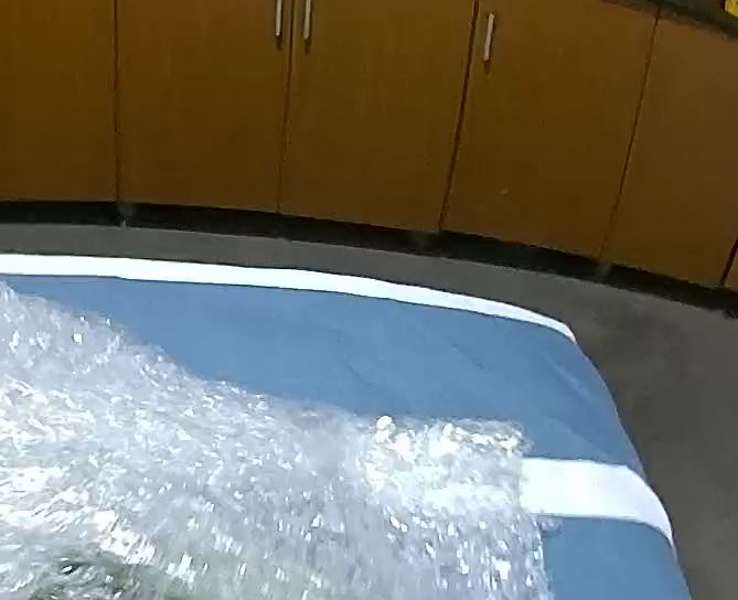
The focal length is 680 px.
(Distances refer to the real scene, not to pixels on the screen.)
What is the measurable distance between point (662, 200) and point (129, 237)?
50.81 inches

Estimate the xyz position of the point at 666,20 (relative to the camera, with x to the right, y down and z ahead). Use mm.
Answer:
(701, -668, 1372)

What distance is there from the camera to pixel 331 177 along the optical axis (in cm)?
154.6

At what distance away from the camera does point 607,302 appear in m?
1.626

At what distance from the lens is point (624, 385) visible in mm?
1304

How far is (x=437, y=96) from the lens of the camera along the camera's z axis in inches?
57.64

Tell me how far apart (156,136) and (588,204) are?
1013mm

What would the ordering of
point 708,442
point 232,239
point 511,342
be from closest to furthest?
point 511,342, point 708,442, point 232,239

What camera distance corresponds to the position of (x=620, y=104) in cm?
146.9

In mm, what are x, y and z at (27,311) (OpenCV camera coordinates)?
(-95, 0, 174)

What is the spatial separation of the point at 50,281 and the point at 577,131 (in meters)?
1.413

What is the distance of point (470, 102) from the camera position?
1472 mm

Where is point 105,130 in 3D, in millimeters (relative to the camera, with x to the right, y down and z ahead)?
(-578, -411, 1453)

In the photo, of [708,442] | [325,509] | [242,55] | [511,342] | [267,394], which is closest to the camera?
[325,509]

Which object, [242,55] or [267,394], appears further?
[242,55]

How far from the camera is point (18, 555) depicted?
0.112 metres

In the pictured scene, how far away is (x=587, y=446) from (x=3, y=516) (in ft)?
0.711

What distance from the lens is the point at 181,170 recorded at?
1517 millimetres

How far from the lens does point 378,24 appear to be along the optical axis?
54.44 inches

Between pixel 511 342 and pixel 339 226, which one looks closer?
pixel 511 342

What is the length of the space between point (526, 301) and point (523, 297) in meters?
0.022

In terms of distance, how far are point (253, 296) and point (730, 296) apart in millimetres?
1910

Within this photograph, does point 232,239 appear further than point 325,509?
Yes
